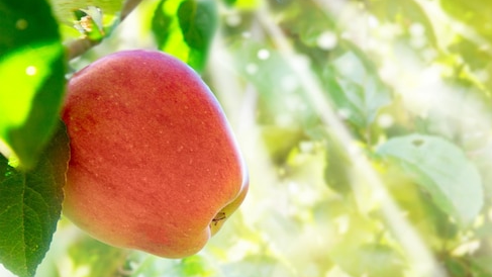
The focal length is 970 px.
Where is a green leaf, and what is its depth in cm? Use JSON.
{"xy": [439, 172], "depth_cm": 50.2}
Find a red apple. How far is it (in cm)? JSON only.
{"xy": [149, 156], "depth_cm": 35.5}
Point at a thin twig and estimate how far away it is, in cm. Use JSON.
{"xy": [131, 3], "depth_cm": 40.7}
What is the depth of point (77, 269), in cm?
62.7
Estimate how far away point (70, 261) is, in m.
0.628
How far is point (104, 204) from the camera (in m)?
0.357
